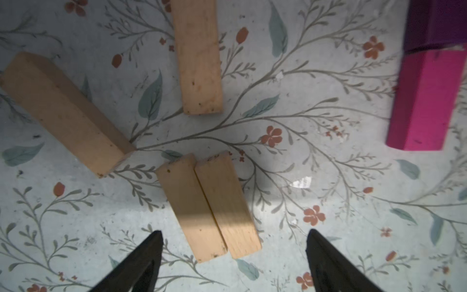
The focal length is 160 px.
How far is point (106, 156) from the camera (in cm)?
10.4
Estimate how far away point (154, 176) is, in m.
0.12
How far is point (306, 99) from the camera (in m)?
0.12
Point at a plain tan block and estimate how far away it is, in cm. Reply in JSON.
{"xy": [175, 174], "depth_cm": 10.7}
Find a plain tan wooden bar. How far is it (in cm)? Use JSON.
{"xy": [60, 107], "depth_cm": 9.6}
